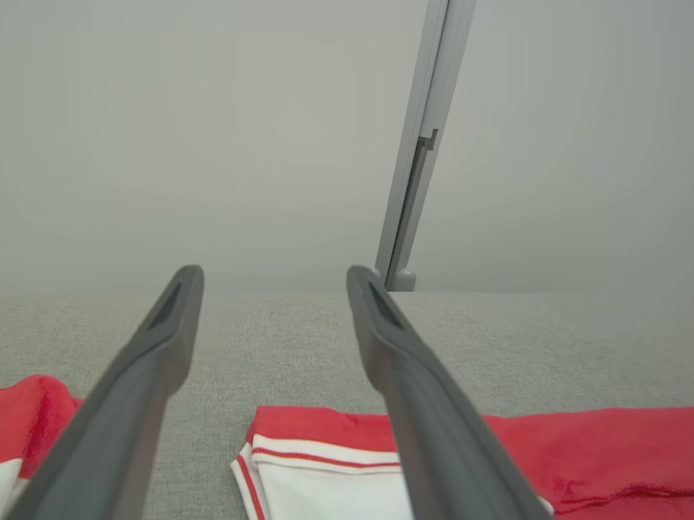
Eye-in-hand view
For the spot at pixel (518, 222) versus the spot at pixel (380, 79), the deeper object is the spot at pixel (518, 222).
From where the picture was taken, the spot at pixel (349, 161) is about 0.629m away.
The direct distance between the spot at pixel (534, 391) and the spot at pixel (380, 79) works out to 0.467m.
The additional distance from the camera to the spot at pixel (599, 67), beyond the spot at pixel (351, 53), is 0.099m.
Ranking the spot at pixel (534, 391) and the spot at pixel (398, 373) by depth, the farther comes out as the spot at pixel (534, 391).
